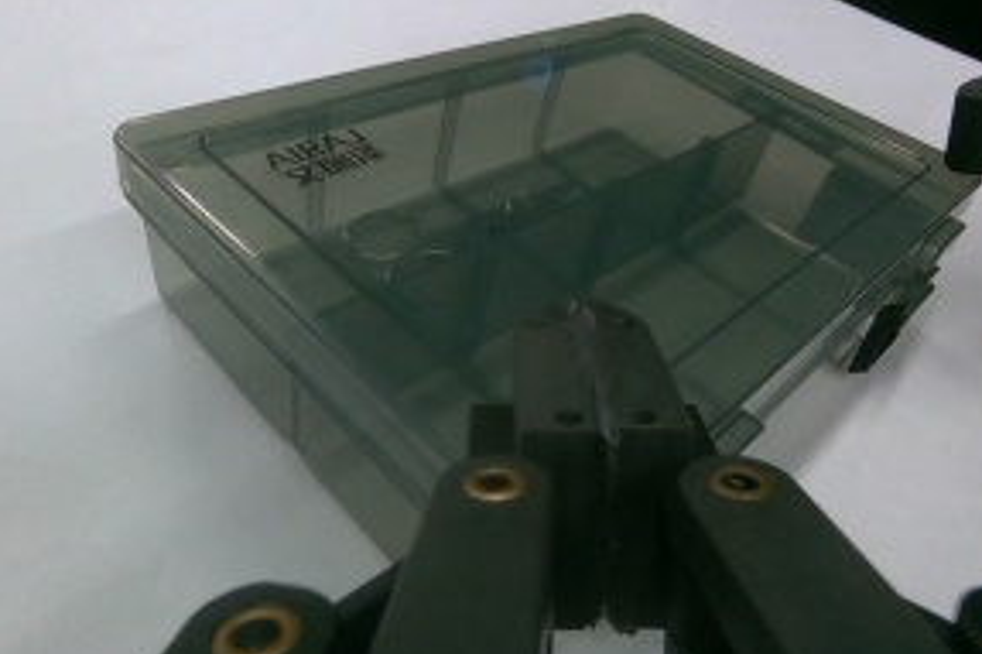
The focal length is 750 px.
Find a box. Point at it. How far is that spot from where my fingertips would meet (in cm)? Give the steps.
Where the fingertips would meet: at (563, 367), depth ≈ 11.4 cm
Box: at (624, 131), depth ≈ 29.9 cm
Ahead = object depth − fingertip depth = 29.9 − 11.4 = 18.5 cm
Right of the fingertips ≈ 4.0 cm
Down from the fingertips ≈ -8.3 cm
Straight-line distance = √(ahead² + right² + down²) = √(18.5² + 4.0² + (-8.3)²) = 20.7 cm
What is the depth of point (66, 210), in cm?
20.6
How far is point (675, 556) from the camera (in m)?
0.074
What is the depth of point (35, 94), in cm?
24.4
